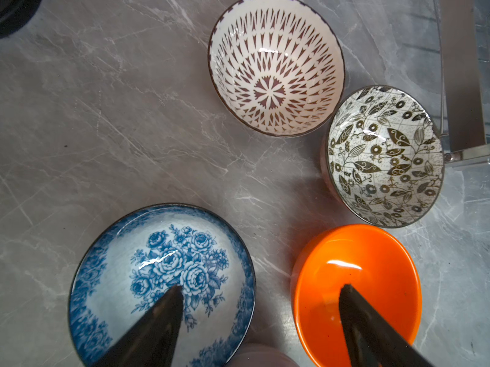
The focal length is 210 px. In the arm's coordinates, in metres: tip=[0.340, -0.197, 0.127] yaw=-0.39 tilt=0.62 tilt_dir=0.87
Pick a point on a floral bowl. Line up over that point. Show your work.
Floral bowl: pixel (170, 245)
Going straight down, the gripper lands at: (246, 264)
Offset right in the image ~ -0.062 m
Offset up in the image ~ 0.008 m
Image right, in the arm's axes = (cos(yaw), sin(yaw)) = (cos(-0.39), sin(-0.39)) = (0.925, -0.380)
Image up, in the arm's axes = (-sin(yaw), cos(yaw)) = (0.380, 0.925)
Move = offset right * image right + offset up * image up = -0.062 * (0.925, -0.380) + 0.008 * (0.380, 0.925) = (-0.054, 0.031) m
Goal = tip + move = (0.340, -0.197) + (-0.054, 0.031) = (0.286, -0.166) m
Length of the move = sqrt((-0.054)**2 + 0.031**2) = 0.062 m
Lined up already (within 0.02 m)? 0.062 >= 0.02, so no
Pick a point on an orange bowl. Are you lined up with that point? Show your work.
Orange bowl: pixel (356, 255)
Going straight down, the gripper lands at: (246, 264)
Offset right in the image ~ 0.104 m
Offset up in the image ~ -0.004 m
Image right, in the arm's axes = (cos(yaw), sin(yaw)) = (cos(-0.39), sin(-0.39)) = (0.925, -0.380)
Image up, in the arm's axes = (-sin(yaw), cos(yaw)) = (0.380, 0.925)
Move = offset right * image right + offset up * image up = 0.104 * (0.925, -0.380) + (-0.004) * (0.380, 0.925) = (0.095, -0.043) m
Goal = tip + move = (0.340, -0.197) + (0.095, -0.043) = (0.435, -0.240) m
Length of the move = sqrt(0.095**2 + (-0.043)**2) = 0.104 m
Lined up (within 0.02 m)? 0.104 >= 0.02, so no
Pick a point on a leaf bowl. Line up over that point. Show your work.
Leaf bowl: pixel (382, 163)
Going straight down, the gripper lands at: (246, 264)
Offset right in the image ~ 0.154 m
Offset up in the image ~ 0.081 m
Image right, in the arm's axes = (cos(yaw), sin(yaw)) = (cos(-0.39), sin(-0.39)) = (0.925, -0.380)
Image up, in the arm's axes = (-sin(yaw), cos(yaw)) = (0.380, 0.925)
Move = offset right * image right + offset up * image up = 0.154 * (0.925, -0.380) + 0.081 * (0.380, 0.925) = (0.173, 0.016) m
Goal = tip + move = (0.340, -0.197) + (0.173, 0.016) = (0.513, -0.181) m
Length of the move = sqrt(0.173**2 + 0.016**2) = 0.174 m
Lined up already (within 0.02 m)? 0.174 >= 0.02, so no
